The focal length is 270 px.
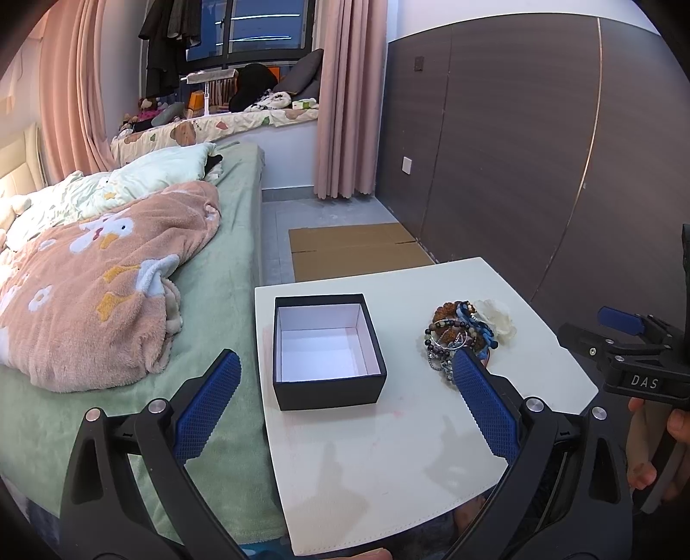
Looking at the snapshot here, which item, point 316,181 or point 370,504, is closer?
point 370,504

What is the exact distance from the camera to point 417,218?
4.664ft

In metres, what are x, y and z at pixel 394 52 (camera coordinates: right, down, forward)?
(0.321, -1.449, 1.237)

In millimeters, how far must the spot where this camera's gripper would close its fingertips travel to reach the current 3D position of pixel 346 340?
211

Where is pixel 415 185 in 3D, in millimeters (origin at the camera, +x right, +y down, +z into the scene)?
(392, -511, 1384)

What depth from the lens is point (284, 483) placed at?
18.7 cm

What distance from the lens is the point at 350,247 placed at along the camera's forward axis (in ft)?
4.50

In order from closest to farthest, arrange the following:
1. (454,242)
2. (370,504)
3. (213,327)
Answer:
(370,504) < (213,327) < (454,242)

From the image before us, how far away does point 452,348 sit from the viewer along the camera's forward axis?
305mm

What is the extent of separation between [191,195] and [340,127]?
4.037 feet

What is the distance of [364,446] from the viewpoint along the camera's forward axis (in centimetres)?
22.7

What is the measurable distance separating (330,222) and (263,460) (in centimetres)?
147.0

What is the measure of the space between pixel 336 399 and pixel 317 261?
3.410 ft

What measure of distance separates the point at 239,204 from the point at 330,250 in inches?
27.36

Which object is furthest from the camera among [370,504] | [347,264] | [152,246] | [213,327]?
[347,264]

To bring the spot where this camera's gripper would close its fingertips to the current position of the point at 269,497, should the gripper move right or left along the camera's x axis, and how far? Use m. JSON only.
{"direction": "left", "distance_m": 0.071}

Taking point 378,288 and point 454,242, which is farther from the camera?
point 454,242

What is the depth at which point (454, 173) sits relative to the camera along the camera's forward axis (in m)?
1.05

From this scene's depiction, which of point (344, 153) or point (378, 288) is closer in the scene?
point (378, 288)

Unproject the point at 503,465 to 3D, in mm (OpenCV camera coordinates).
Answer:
(173, 207, 196)

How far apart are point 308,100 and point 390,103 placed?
54.8cm

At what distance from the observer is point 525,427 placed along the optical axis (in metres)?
0.06

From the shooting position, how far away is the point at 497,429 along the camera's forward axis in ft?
0.21

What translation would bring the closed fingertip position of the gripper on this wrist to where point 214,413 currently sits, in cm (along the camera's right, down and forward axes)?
(-4.7, 1.5, -5.2)

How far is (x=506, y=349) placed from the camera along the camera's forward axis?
1.075 ft

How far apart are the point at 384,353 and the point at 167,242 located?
42.8 centimetres

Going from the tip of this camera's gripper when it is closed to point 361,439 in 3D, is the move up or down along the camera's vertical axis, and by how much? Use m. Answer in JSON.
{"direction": "down", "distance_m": 0.130}
